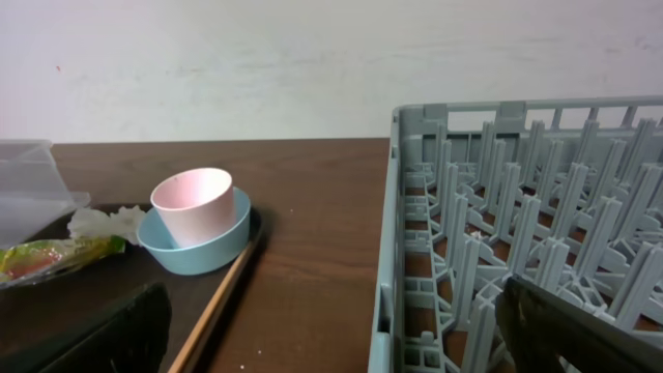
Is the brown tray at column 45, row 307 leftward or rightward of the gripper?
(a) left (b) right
a
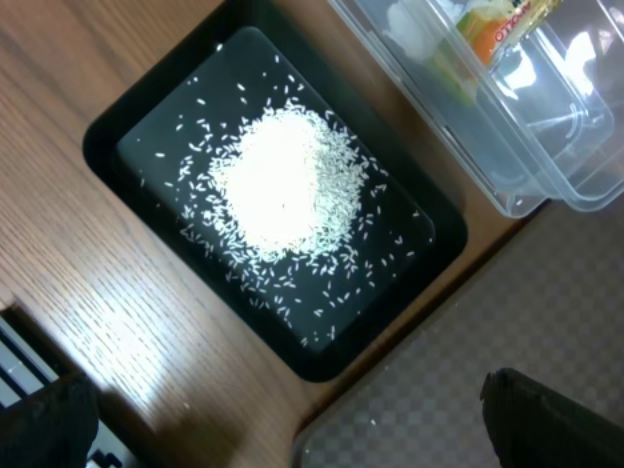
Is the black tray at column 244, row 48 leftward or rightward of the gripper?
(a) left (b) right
a
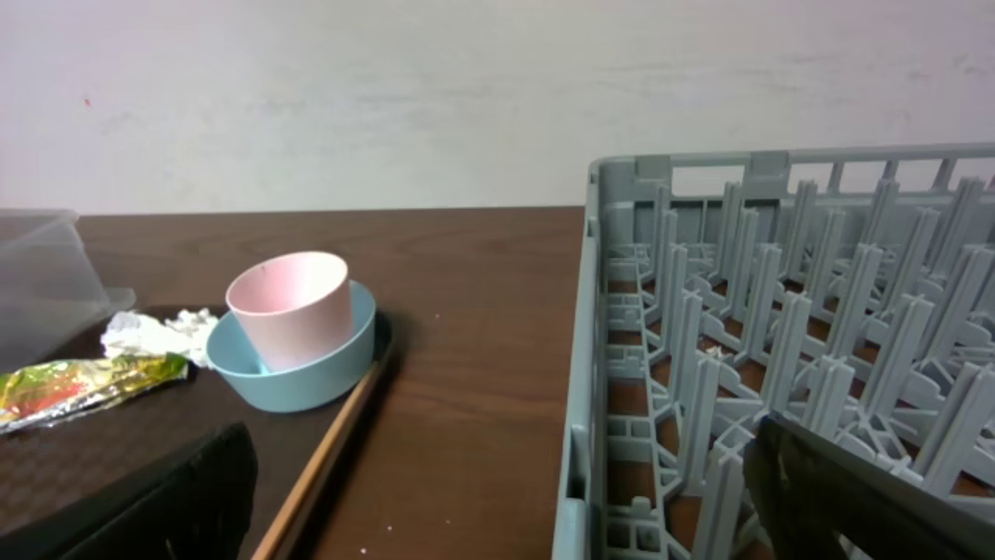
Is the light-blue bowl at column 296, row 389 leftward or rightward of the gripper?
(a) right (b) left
b
